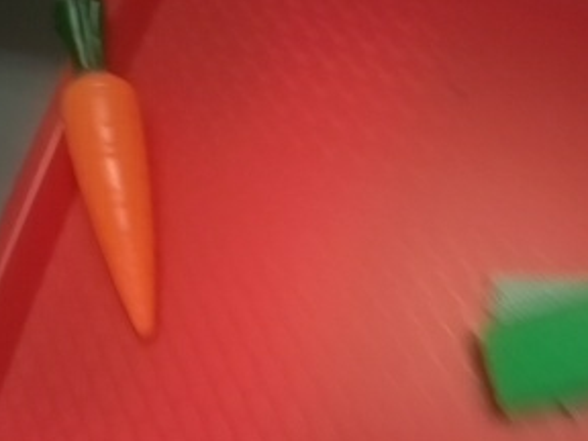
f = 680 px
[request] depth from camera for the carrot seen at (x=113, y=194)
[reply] 26.3 centimeters
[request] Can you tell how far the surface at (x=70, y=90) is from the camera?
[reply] 27.5 centimeters
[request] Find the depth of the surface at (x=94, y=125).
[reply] 26.9 centimeters
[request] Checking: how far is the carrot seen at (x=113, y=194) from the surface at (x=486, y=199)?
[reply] 14.2 centimeters
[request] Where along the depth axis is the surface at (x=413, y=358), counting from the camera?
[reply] 24.3 centimeters
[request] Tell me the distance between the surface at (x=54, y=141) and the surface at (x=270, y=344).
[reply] 11.8 centimeters
